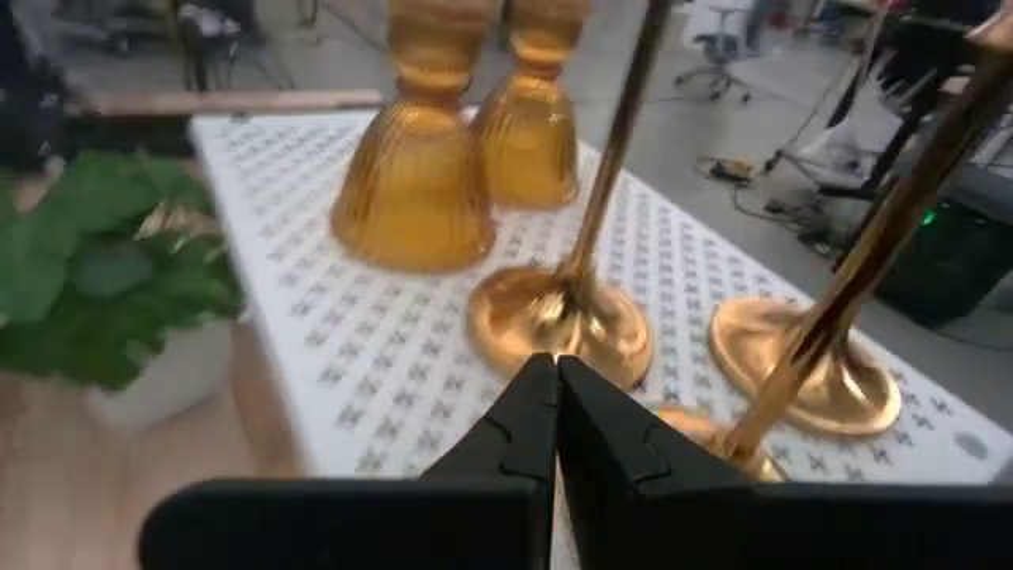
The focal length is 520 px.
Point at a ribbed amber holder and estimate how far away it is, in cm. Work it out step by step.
Location: (526, 127)
Endpoints: (486, 100), (571, 105)
Span in the image = sqrt((571 - 486)^2 + (105 - 100)^2) = 85 px
Actual span: about 4.1 cm
Distance from the camera = focal length * actual span / span in the image = 520 * 4.1 / 85 = 25.1 cm
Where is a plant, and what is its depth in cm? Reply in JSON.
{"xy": [114, 277], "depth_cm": 19.6}
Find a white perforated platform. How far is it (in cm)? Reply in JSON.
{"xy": [385, 377], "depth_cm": 15.3}
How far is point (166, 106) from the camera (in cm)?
55.2
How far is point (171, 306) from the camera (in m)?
0.21
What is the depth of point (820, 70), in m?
4.64
